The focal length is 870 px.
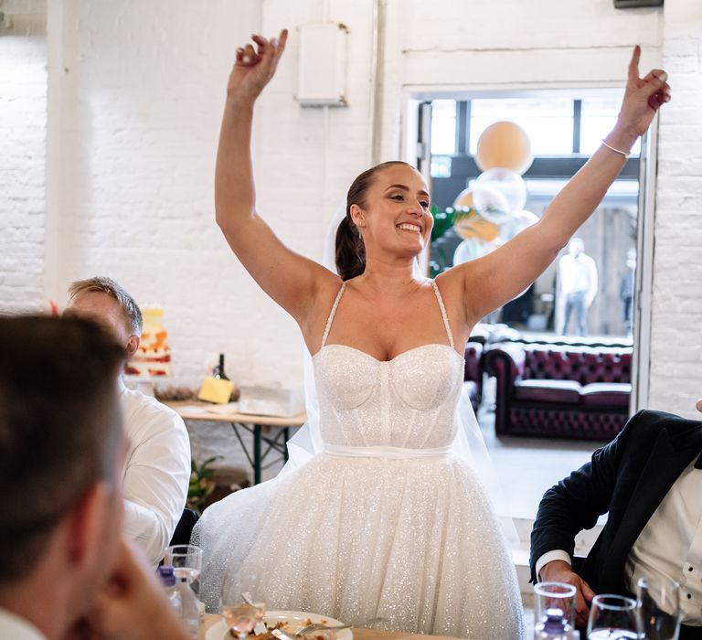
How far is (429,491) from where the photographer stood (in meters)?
2.14

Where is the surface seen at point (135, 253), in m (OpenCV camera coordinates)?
(-1.31, -0.40, 5.30)

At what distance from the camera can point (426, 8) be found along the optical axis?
15.9 ft

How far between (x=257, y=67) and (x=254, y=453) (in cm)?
285

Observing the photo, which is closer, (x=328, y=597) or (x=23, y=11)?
(x=328, y=597)

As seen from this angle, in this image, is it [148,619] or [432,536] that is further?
[432,536]

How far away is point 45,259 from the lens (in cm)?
529

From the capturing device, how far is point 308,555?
6.98 feet

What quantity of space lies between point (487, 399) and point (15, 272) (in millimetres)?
6802

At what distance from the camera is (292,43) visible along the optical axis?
496cm

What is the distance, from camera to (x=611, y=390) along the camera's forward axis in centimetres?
812

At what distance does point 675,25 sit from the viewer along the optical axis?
4449 millimetres

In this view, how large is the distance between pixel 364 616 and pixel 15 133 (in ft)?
13.9

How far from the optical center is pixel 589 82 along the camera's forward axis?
466 cm

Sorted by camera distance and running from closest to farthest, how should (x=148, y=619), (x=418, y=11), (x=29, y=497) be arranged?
(x=29, y=497) < (x=148, y=619) < (x=418, y=11)

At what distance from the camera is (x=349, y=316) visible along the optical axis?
2.31 metres

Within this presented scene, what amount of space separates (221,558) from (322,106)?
326 cm

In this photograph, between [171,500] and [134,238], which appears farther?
[134,238]

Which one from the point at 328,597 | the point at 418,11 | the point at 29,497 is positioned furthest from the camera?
the point at 418,11

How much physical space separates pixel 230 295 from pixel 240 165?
2.99m

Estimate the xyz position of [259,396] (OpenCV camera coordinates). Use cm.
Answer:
(-48, 40, 452)

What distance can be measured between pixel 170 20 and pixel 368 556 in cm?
408

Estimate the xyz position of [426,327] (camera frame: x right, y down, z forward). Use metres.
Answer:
(0.20, 0.02, 2.28)
